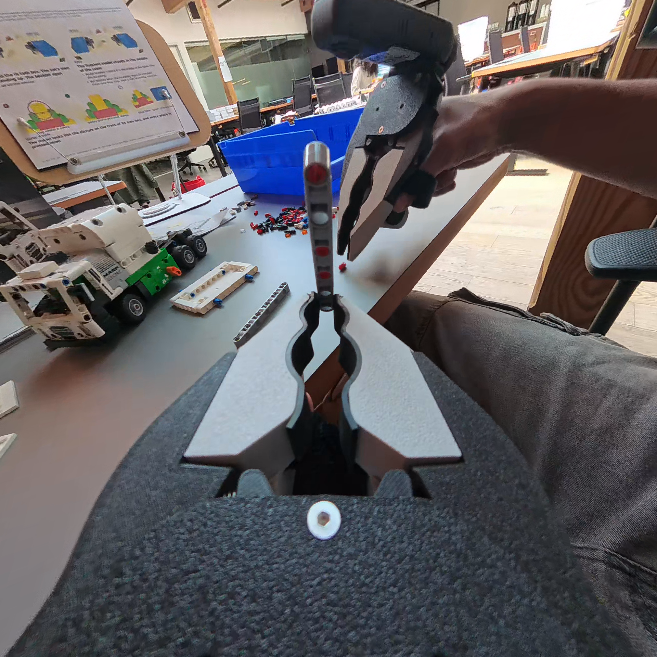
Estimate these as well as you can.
**ok so the point at <206, 628> and the point at <586, 371>, which one is further away from the camera in this shot**
the point at <586, 371>

**Which of the two, the long grey perforated beam at <319, 227> or the point at <641, 141>, is further from the camera?**
the point at <641, 141>

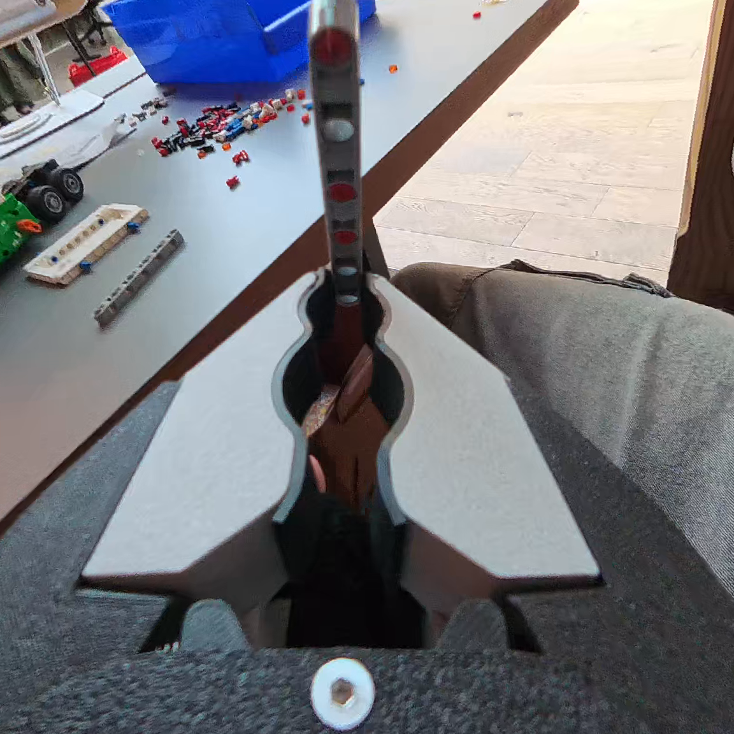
**ok so the blue bin at <250, 16> and the loose grey beam at <139, 278>, which one is further away from the camera in this shot**
the blue bin

**Which of the two, the point at <399, 476> or the point at <127, 331>, is further from the camera?**
the point at <127, 331>

